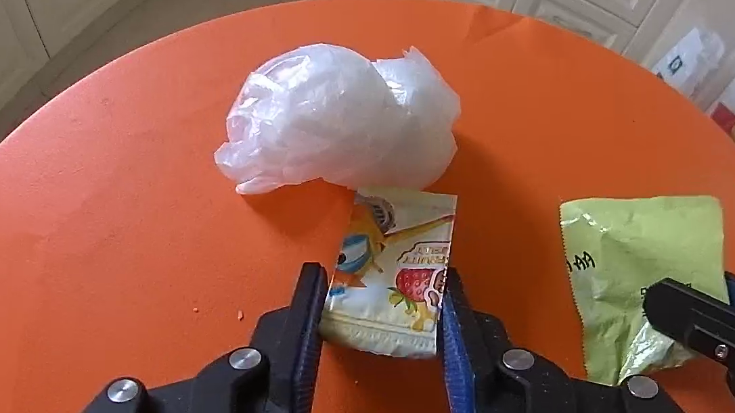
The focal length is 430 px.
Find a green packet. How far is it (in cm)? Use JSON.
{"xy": [621, 248], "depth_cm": 14.2}
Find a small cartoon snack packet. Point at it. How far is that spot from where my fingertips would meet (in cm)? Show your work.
Where the fingertips would meet: at (375, 290), depth ~ 13.1 cm
Small cartoon snack packet: at (384, 299), depth ~ 11.2 cm
Forward = object depth - fingertip depth = 11.2 - 13.1 = -1.9 cm
Right of the fingertips ~ 0.2 cm
Down from the fingertips ~ -0.2 cm
Total distance = sqrt(forward**2 + right**2 + down**2) = sqrt((-1.9)**2 + 0.2**2 + (-0.2)**2) = 1.9 cm
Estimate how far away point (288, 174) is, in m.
0.137
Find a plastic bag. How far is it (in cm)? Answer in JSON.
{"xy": [321, 111], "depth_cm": 12.4}
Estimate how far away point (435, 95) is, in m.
0.142
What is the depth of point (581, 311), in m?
0.148
